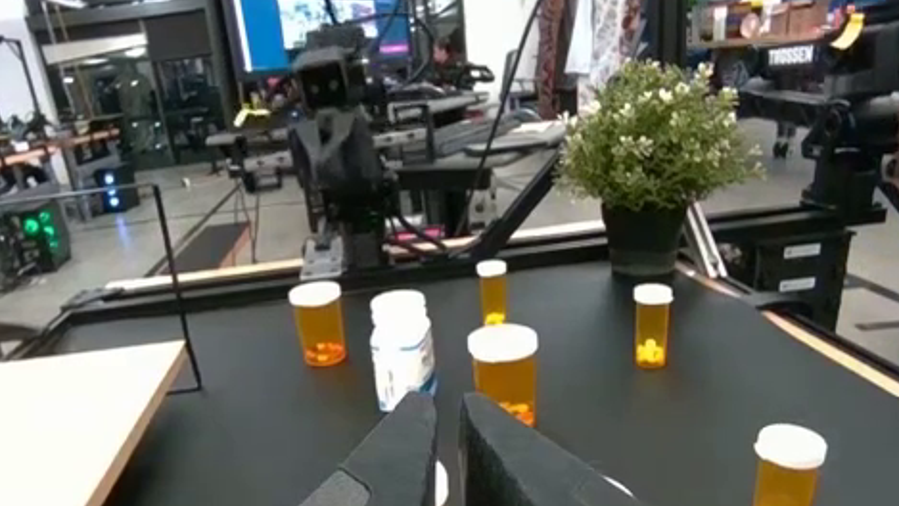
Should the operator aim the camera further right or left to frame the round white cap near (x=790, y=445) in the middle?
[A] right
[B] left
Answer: [A]
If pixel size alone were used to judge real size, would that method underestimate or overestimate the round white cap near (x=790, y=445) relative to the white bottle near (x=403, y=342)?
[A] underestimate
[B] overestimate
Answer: [B]
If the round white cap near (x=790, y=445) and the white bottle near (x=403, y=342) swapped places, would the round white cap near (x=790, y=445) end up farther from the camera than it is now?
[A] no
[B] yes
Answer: [B]
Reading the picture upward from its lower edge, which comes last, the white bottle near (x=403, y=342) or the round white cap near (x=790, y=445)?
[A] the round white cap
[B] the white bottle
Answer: [B]
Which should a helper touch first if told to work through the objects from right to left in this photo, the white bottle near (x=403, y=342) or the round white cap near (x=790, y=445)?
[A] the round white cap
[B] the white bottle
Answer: [A]
